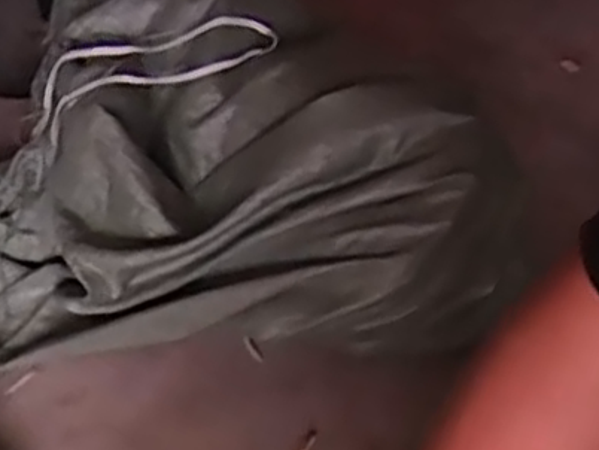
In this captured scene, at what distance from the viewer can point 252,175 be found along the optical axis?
1031 mm

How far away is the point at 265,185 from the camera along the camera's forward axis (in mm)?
1020

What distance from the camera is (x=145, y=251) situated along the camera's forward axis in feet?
3.407

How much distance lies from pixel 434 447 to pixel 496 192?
0.665 metres

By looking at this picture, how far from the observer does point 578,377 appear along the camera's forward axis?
40.2cm

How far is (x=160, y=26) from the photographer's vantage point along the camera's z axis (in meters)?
1.252

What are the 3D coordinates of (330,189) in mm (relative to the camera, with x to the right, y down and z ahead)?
(34, -39, 1024)

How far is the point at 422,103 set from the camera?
1.018m

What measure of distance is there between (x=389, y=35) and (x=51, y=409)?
943 mm

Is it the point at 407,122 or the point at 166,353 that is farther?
the point at 166,353

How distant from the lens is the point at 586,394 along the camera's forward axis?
0.404 meters

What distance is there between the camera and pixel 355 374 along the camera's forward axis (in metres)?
1.144

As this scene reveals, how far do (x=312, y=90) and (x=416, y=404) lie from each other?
0.393 meters

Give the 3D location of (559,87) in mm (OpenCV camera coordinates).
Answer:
(430, -227, 1510)

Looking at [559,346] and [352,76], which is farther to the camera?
[352,76]

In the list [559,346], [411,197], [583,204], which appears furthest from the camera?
[583,204]

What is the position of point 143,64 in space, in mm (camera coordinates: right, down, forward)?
(-204, -211, 1223)

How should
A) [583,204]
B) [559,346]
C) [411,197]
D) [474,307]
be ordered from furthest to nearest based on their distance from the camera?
[583,204] → [474,307] → [411,197] → [559,346]

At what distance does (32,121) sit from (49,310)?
0.804 feet

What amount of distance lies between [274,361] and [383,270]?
0.847 feet

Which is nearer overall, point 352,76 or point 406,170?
point 406,170

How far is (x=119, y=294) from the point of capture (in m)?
1.090

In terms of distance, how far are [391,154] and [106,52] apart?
1.410 ft
